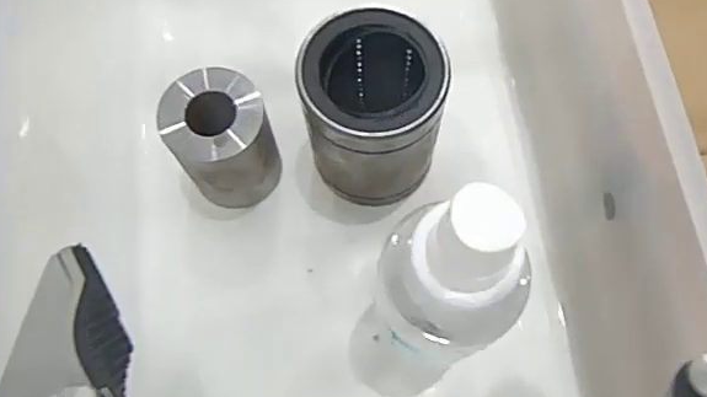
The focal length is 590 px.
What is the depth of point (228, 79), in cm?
21.2
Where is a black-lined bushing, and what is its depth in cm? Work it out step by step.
Location: (371, 71)
Opposite edges: (342, 196), (389, 10)
Size in the image = √((389 − 342)² + (196 − 10)²) = 192 px
Actual size ≈ 7.4 cm
Distance = focal length × actual size / size in the image = 590 × 7.4 / 192 = 22.7 cm
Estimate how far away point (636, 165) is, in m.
0.18
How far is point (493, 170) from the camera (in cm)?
26.3
